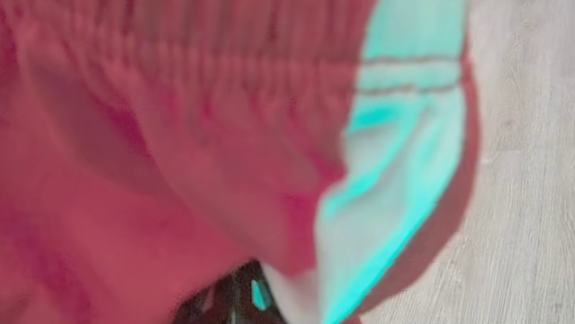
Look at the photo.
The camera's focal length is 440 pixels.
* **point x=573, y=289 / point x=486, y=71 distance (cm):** 77.7
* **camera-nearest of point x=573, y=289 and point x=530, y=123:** point x=573, y=289
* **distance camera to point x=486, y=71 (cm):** 130.3
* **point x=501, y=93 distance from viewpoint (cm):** 117.9
